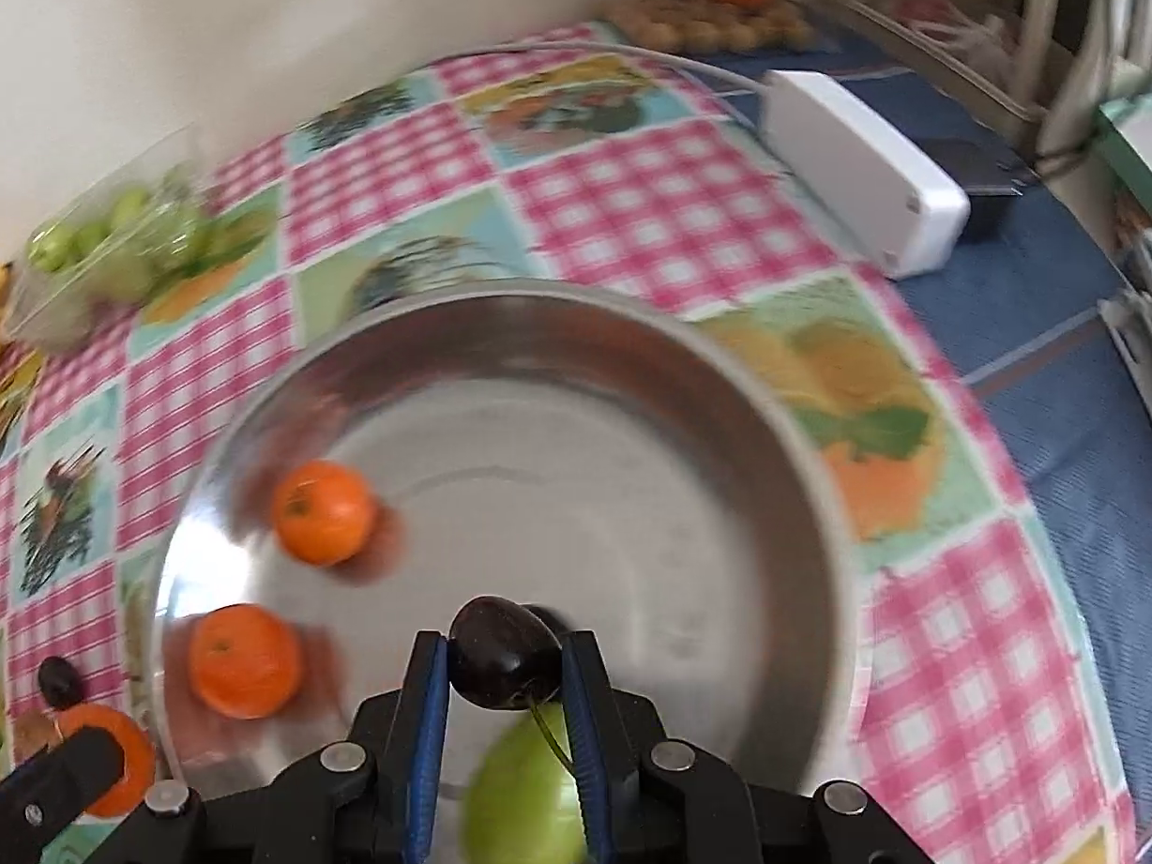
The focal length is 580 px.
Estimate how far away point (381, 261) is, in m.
0.265
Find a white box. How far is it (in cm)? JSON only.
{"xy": [864, 172], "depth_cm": 17.8}
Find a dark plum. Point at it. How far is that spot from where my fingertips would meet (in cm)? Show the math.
Where the fingertips would meet: pixel (502, 660), depth ≈ 12.9 cm
Dark plum: pixel (501, 652), depth ≈ 11.5 cm
Ahead = object depth - fingertip depth = 11.5 - 12.9 = -1.4 cm
Right of the fingertips ≈ 0.0 cm
Down from the fingertips ≈ -0.6 cm
Straight-line distance = √(ahead² + right² + down²) = √((-1.4)² + 0.0² + (-0.6)²) = 1.5 cm
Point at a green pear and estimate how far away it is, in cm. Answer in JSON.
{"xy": [526, 802], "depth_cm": 13.3}
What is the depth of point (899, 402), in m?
0.175
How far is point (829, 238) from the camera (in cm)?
20.9
